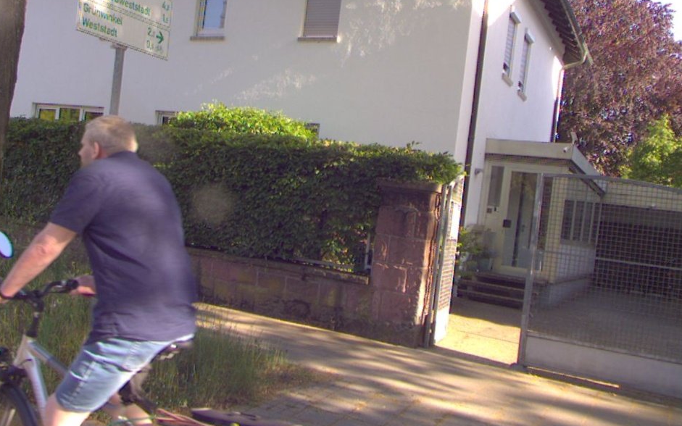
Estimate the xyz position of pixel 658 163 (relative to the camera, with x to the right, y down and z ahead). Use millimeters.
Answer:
(13142, -1990, 30653)

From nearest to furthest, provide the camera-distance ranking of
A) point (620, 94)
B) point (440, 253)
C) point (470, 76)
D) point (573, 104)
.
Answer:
point (440, 253) → point (470, 76) → point (620, 94) → point (573, 104)

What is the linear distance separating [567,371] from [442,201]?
2.16 m

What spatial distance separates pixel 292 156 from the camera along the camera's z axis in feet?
28.6

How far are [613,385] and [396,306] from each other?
7.60 ft

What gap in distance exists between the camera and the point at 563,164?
47.0 ft

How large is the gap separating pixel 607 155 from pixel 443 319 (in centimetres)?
3907

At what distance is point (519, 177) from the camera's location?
54.5ft

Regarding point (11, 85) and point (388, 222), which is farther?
point (388, 222)

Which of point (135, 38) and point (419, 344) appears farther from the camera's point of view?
point (419, 344)

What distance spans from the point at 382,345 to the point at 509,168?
25.8ft

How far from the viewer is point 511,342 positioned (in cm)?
941

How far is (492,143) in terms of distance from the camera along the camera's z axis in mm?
14876

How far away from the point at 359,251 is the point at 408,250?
71cm

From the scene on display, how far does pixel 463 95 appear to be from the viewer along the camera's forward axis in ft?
42.9

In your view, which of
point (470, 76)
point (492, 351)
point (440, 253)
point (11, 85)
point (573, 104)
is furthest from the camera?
point (573, 104)

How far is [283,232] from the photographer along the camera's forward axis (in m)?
8.70

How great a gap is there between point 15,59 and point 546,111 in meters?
16.6

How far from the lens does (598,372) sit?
7344mm

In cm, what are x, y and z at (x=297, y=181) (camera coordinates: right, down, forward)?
(-52, -36, 854)

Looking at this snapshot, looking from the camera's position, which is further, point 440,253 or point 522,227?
point 522,227

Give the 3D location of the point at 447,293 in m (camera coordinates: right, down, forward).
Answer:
(1.28, 0.94, 8.76)

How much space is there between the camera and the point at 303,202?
8.50 m
